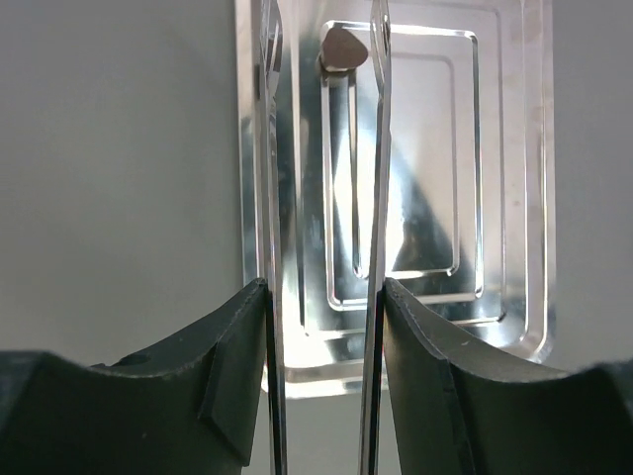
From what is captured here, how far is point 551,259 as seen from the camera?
1.074 feet

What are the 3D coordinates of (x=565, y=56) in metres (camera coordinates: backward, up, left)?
(-0.333, 0.158, -0.213)

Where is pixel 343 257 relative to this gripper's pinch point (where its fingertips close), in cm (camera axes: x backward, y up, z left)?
(-15.1, 0.4, -1.6)

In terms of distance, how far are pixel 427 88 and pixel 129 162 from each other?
235 mm

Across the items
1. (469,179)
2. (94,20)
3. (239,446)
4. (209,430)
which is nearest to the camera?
(209,430)

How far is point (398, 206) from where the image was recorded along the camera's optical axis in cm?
30.8

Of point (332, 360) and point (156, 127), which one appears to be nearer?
point (156, 127)

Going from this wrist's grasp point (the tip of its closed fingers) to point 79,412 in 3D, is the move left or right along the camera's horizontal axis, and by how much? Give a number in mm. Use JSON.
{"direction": "left", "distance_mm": 27}

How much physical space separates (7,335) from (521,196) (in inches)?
15.87

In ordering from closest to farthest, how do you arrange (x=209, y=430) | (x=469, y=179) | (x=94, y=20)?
(x=209, y=430) → (x=94, y=20) → (x=469, y=179)

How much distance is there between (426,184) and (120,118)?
0.768 feet

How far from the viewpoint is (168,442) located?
0.201ft

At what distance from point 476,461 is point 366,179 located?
0.255 m

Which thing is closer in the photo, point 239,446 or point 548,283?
point 239,446

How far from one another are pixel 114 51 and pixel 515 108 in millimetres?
315

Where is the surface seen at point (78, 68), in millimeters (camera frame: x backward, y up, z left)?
(-264, 117, 168)

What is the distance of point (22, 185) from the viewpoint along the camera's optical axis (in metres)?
0.259

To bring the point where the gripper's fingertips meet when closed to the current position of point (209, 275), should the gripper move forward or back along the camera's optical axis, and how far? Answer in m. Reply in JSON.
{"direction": "forward", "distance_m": 0.134}

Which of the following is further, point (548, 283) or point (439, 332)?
point (548, 283)

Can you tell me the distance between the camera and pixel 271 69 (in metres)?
0.285

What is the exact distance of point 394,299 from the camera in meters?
0.122

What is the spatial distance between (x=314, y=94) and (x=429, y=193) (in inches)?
4.73

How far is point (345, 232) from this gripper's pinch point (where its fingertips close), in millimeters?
154

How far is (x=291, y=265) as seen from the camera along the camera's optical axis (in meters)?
0.293

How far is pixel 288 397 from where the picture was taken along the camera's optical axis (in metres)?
0.287

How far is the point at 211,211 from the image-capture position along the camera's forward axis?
282mm

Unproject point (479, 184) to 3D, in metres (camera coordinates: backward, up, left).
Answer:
(-0.320, 0.045, -0.131)
